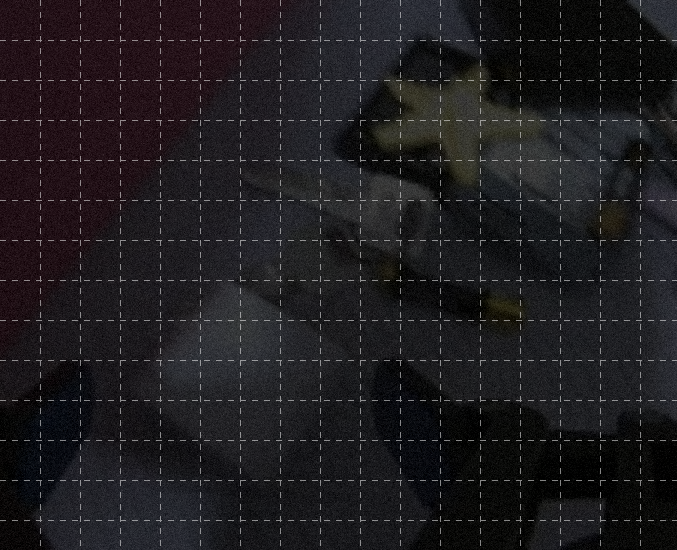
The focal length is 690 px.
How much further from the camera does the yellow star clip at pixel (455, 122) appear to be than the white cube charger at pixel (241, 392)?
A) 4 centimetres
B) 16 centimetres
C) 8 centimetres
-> A) 4 centimetres
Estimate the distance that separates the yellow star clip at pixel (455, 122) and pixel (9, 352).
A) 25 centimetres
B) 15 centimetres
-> B) 15 centimetres
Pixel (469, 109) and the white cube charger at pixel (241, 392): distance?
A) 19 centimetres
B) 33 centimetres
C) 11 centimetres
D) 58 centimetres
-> C) 11 centimetres
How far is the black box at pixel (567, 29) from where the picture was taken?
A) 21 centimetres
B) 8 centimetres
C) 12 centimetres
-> A) 21 centimetres
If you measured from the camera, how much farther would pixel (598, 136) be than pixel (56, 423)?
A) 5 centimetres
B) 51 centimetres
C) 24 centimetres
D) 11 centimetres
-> D) 11 centimetres
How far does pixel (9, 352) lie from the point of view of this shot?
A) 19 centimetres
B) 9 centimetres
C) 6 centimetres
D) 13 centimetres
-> A) 19 centimetres
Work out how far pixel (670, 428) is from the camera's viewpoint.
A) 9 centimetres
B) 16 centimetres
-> A) 9 centimetres
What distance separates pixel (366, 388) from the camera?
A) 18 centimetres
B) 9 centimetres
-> A) 18 centimetres
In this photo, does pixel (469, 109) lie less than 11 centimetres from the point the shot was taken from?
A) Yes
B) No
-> B) No
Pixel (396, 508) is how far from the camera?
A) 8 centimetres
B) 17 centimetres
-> B) 17 centimetres
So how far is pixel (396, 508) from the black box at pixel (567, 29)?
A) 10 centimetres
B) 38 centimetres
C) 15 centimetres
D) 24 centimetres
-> C) 15 centimetres
